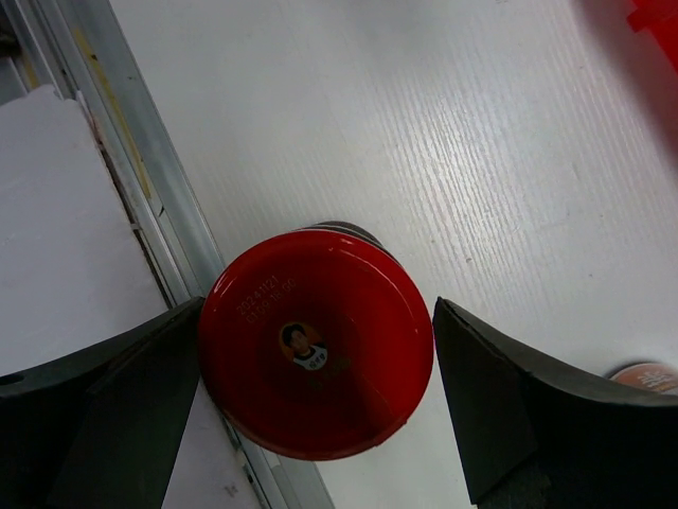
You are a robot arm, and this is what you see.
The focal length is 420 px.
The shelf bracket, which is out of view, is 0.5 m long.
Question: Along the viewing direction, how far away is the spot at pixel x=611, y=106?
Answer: Approximately 22.8 cm.

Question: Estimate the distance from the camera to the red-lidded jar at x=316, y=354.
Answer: It's roughly 11.6 cm from the lens.

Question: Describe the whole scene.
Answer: Two dark gripper fingers are on either side of a container with a round, shiny red top, seen from above on a pale surface with fine lines. The top has a small picture of a person and some printed numbers. A metal rail runs along the left beside a plain white area, and parts of a red object and a small round item show at the right edge.

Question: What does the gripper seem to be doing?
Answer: Grasping a round red-topped container

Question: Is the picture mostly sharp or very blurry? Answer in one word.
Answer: Sharp

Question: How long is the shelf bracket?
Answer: The shelf bracket is 0.5 m long.

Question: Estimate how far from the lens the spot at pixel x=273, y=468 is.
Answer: Roughly 26.3 cm.

